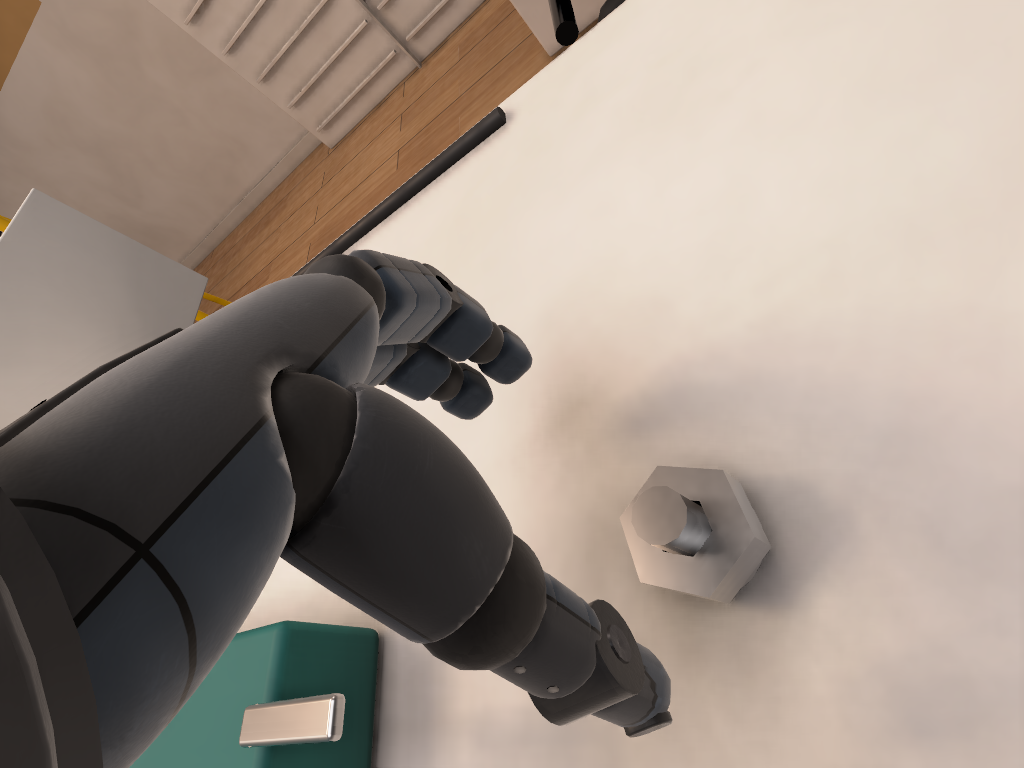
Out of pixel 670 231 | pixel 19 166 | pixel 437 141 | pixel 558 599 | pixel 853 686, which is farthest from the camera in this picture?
pixel 19 166

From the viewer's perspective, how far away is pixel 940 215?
160mm

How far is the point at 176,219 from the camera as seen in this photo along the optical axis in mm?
3595

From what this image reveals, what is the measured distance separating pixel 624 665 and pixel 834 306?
0.132m

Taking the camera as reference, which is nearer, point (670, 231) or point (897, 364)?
point (897, 364)

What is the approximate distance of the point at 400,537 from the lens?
7.2 cm

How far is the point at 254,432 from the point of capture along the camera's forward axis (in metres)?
0.061

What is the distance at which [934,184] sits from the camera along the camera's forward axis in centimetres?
16.5

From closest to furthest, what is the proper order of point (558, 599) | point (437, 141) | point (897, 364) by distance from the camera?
point (558, 599), point (897, 364), point (437, 141)

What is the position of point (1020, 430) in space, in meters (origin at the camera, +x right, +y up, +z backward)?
(0.123, -0.011, -0.130)

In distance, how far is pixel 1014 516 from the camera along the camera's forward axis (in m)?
0.125

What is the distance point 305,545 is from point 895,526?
0.144 meters

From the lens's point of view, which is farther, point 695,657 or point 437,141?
point 437,141

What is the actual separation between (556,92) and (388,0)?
2.611 meters

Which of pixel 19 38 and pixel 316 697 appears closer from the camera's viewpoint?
pixel 316 697

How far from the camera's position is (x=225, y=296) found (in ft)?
10.446

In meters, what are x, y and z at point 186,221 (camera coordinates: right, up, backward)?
(-2.192, 1.094, -3.613)

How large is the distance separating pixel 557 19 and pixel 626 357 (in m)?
0.542

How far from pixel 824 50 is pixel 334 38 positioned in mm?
2911

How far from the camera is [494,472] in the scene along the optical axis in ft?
0.767

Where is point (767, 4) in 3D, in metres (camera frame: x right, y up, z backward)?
(0.115, 0.170, -0.241)

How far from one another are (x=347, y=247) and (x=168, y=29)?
316.3cm

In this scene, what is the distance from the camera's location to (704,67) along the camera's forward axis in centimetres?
25.1
